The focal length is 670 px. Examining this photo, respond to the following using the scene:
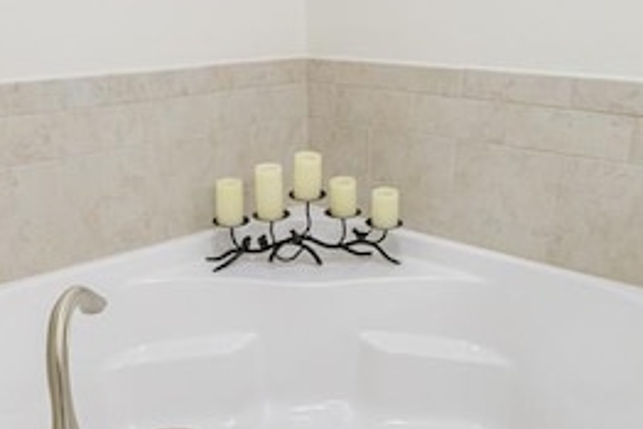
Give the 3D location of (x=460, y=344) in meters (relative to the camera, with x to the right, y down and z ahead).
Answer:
(0.34, 0.32, 1.61)

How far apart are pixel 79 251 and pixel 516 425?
1.10 metres

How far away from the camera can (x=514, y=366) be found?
1549mm

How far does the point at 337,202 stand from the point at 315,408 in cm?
54

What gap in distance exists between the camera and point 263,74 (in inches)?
71.1

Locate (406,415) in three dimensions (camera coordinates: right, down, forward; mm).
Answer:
(210, 504, 1615)

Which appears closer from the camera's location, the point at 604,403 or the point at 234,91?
the point at 604,403

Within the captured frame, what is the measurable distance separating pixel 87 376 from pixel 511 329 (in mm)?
985

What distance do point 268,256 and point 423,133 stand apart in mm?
499

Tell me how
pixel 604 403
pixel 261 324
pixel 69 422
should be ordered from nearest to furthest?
1. pixel 69 422
2. pixel 604 403
3. pixel 261 324

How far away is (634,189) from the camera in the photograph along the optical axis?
143 centimetres

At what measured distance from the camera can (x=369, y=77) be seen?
1782 mm

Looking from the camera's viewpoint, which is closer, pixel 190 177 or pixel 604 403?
pixel 604 403

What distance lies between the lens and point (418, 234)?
69.4 inches

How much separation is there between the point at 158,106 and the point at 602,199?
103 cm

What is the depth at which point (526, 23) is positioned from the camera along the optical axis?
151cm

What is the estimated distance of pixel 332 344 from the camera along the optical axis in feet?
5.42

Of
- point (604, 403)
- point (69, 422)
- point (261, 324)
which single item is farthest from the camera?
point (261, 324)

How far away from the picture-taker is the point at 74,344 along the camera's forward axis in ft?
4.70

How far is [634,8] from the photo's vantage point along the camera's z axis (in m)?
1.38

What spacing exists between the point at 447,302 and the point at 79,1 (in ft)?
3.53

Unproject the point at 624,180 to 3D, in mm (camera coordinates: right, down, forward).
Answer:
(637, -64, 1436)

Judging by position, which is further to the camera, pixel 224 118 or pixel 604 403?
pixel 224 118
